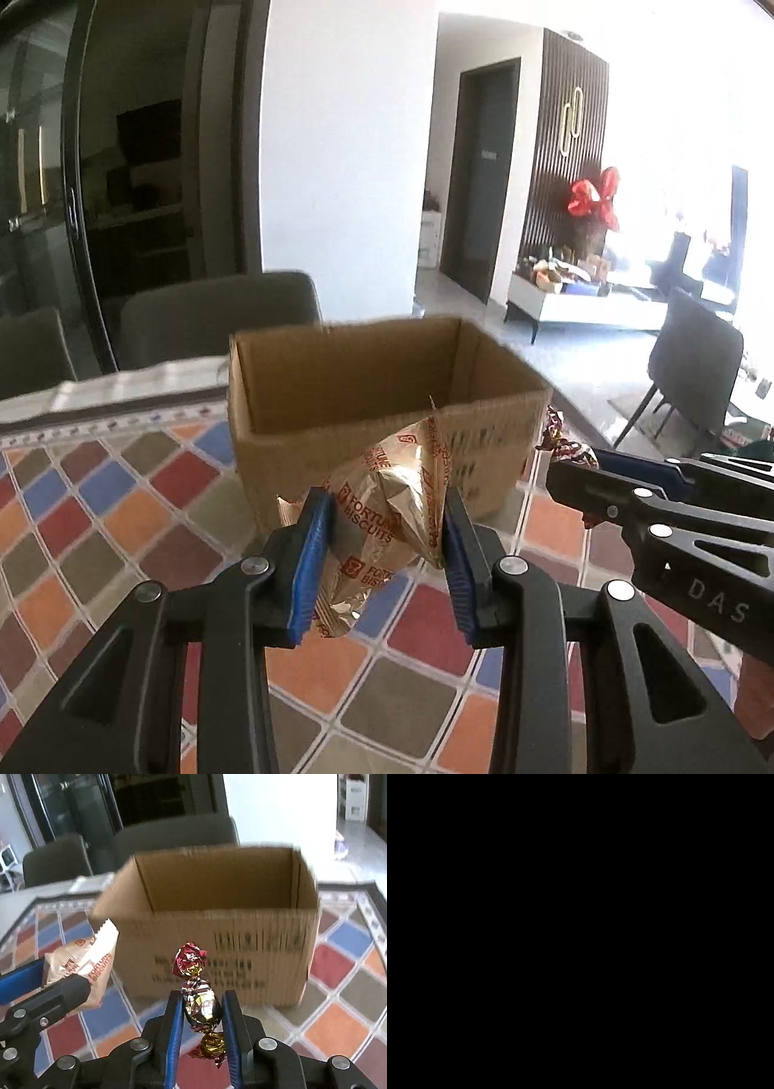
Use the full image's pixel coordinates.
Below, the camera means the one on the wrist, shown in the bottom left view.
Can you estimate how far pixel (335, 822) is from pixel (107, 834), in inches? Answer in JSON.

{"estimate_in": 57.7}

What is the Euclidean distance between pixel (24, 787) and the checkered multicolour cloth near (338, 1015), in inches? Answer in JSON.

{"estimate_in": 86.8}

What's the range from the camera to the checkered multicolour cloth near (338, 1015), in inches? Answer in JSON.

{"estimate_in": 10.0}

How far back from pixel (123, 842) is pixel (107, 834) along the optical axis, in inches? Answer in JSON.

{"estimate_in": 35.5}

